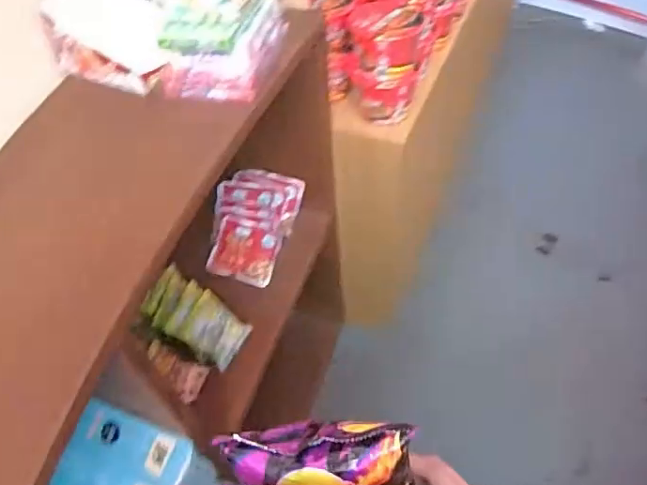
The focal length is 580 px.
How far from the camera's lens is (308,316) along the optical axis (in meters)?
1.39

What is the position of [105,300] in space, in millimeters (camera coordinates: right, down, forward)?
(-225, 58, 559)

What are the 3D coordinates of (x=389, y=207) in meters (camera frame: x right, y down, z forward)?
(0.141, -0.075, 1.235)

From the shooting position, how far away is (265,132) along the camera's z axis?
1101mm

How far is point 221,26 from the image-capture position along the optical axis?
679 mm

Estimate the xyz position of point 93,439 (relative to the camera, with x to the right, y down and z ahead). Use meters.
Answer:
(-0.378, 0.308, 0.834)

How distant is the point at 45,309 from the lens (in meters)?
0.55

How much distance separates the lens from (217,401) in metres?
1.00

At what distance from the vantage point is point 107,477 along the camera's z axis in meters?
0.79

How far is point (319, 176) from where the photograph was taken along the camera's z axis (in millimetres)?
1173

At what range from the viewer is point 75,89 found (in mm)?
786

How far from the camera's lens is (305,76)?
957 millimetres
